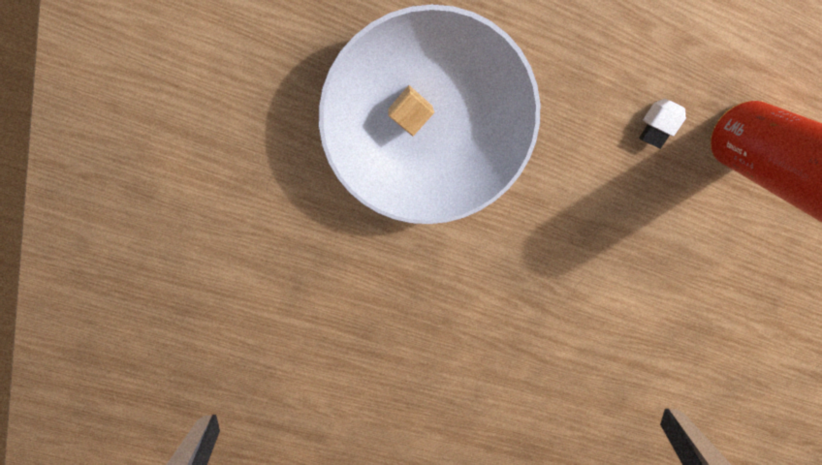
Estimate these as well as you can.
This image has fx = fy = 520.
**What's the forward offset of the cube from the fingertips along the tool axis?**
27.9cm

**hand lined up w/ the bowl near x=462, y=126 to within 2.7cm? Write 1 for yes and 0 for no.**
0

**How much reach is still needed along the approach axis to get level with the can?**
24.0cm

